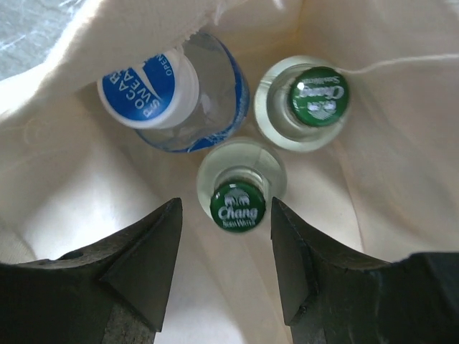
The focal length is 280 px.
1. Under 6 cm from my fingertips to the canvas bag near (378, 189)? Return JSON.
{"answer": false}
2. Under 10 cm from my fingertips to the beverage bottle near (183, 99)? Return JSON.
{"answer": true}
